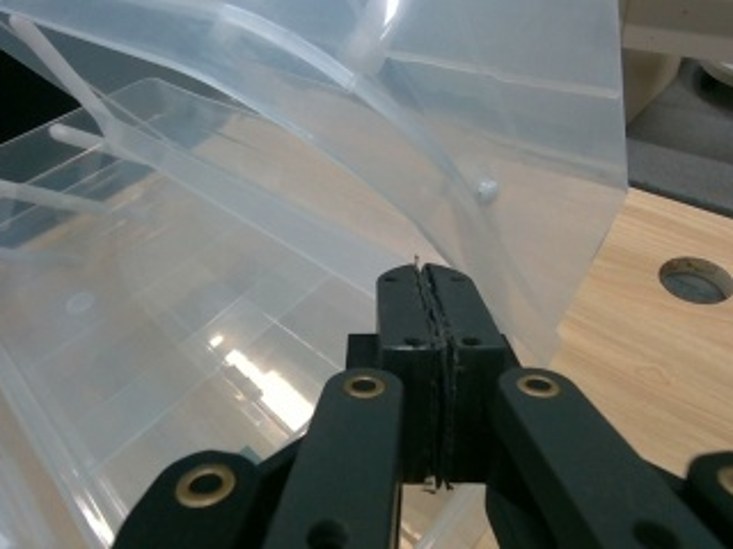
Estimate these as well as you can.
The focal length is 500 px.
* **further back: the surface at <333, 433> or the surface at <637, 255>:** The surface at <637, 255>.
* **the surface at <637, 255> / the surface at <731, 165> distance:** 128 cm.
* **the surface at <562, 406> camera depth:** 7 cm.
* **the surface at <688, 115> depth (from camera):** 155 cm.
* **camera-to-surface at <731, 165> distance:** 135 cm.
* **the surface at <351, 460> range from camera:** 6 cm.
* **the surface at <562, 406> to the surface at <724, 202> straight line:** 150 cm.
* **straight-line distance the surface at <351, 460> to the surface at <688, 115>:** 189 cm.
